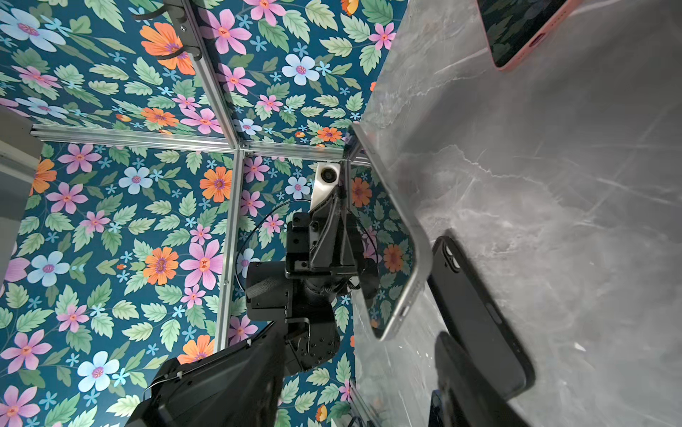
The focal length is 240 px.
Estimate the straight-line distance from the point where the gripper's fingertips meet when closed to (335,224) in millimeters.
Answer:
142

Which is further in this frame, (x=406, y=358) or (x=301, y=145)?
(x=301, y=145)

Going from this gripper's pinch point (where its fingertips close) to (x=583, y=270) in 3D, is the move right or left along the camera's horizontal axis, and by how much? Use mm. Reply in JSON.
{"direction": "right", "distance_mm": 149}

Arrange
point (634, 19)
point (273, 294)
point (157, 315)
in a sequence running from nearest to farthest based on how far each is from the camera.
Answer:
point (634, 19), point (273, 294), point (157, 315)

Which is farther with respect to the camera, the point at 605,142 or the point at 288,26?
the point at 288,26

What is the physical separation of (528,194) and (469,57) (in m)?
0.160

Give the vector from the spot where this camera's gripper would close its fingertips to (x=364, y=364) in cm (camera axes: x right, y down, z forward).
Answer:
(2.4, 34.2, 53.7)

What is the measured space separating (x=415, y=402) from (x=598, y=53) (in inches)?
17.24

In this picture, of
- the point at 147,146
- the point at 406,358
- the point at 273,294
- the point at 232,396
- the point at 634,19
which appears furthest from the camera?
the point at 147,146

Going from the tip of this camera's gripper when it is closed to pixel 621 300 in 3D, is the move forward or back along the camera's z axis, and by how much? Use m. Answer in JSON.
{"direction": "forward", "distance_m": 0.042}

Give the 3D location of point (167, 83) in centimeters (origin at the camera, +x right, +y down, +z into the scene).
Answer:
(-46.9, -28.5, 59.1)

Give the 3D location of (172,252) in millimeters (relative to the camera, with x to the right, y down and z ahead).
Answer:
(-574, 134, 743)

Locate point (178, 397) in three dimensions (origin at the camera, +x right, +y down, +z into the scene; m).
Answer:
(-0.046, 0.046, 0.062)

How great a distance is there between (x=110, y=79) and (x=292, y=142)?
476 mm

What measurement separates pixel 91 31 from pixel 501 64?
723 mm

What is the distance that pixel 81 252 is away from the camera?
68.5 cm

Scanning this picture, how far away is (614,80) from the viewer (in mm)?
141

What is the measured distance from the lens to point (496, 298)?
22.5 centimetres

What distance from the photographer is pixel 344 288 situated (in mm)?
326

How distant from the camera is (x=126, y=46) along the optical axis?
49.6 cm

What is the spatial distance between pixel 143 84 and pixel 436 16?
27.12 inches

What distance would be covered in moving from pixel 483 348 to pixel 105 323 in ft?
3.088

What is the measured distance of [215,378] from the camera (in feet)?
0.233

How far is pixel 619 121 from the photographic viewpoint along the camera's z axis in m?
0.138

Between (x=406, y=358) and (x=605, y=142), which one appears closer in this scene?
(x=605, y=142)

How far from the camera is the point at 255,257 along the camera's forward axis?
2.639 ft

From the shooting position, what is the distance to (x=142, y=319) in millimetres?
685
